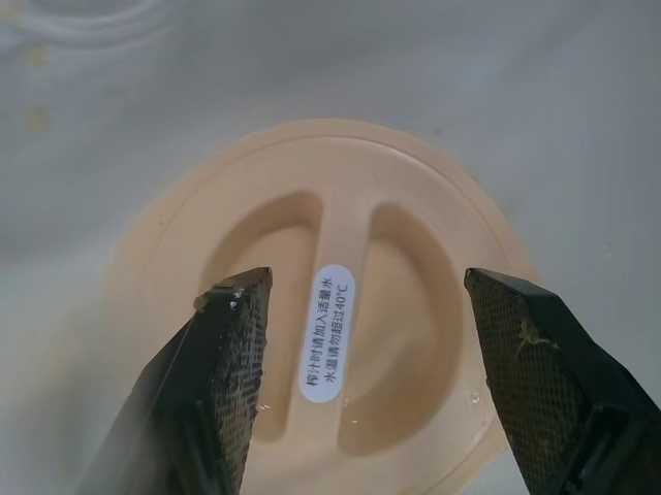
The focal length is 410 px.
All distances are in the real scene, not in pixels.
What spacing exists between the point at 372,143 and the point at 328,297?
2.15 inches

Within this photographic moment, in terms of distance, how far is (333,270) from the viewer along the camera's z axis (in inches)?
4.50

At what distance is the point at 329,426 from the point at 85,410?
79mm

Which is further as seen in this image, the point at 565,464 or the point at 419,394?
the point at 419,394

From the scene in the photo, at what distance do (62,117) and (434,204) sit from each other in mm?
136

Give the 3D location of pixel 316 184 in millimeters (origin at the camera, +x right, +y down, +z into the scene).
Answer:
(-6, -20, 128)

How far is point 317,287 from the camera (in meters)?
0.113

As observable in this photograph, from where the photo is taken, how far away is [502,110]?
0.150 metres

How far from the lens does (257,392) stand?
9.9 cm

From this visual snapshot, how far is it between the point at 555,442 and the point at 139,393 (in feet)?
0.216

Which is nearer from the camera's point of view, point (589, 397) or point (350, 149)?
point (589, 397)

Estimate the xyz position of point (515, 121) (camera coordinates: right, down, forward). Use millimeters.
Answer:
(66, -46, 149)

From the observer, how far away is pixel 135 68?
15.0cm

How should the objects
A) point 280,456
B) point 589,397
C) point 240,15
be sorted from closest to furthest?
point 589,397
point 280,456
point 240,15

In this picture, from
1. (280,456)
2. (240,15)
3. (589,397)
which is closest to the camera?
(589,397)

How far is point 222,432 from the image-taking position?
0.064 meters

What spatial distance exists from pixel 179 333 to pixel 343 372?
0.170 feet

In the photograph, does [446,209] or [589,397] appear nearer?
[589,397]

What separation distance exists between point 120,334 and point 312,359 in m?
0.059

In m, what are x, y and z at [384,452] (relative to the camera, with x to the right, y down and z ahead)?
(0.013, 0.056, 0.110)

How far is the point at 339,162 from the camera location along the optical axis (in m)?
0.131

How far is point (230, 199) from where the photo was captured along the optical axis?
12.8 centimetres

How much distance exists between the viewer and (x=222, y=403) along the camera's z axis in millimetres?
65
